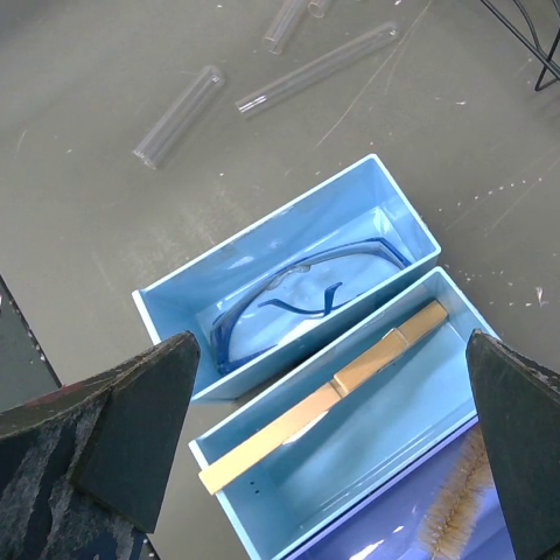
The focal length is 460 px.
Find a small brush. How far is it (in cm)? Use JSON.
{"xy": [448, 525], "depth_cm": 24.2}
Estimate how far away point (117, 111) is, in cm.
39.5
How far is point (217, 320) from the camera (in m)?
0.330
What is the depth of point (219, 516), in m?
0.304
